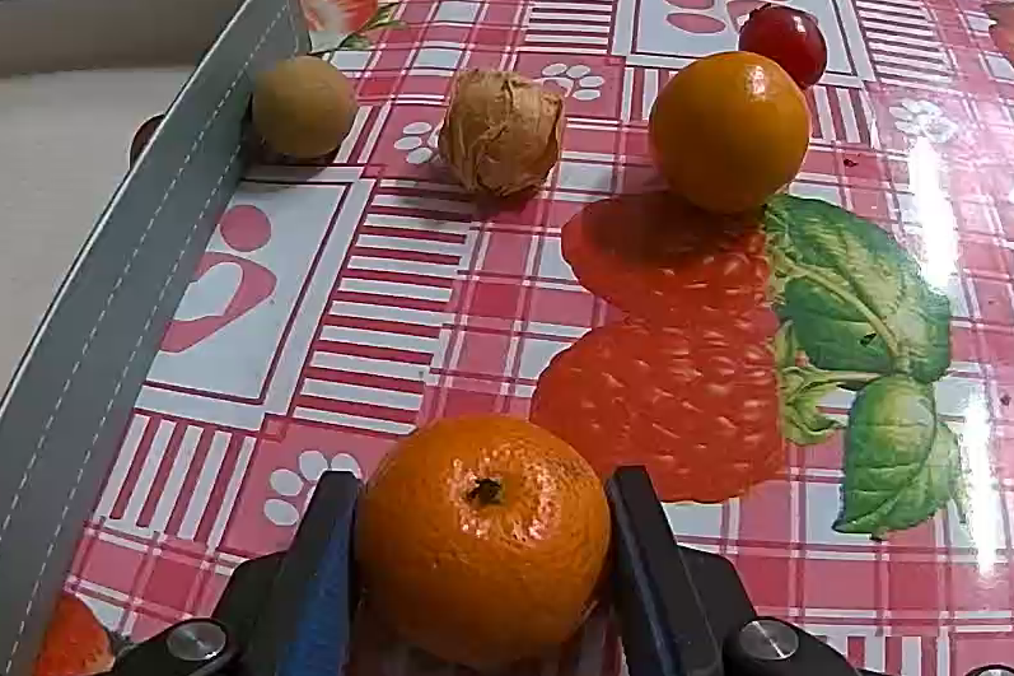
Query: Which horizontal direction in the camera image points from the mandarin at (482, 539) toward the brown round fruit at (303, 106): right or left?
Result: left
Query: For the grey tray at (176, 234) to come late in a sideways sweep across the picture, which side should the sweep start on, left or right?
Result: right
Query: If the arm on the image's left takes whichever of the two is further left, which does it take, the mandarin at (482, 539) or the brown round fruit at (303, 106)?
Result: the brown round fruit
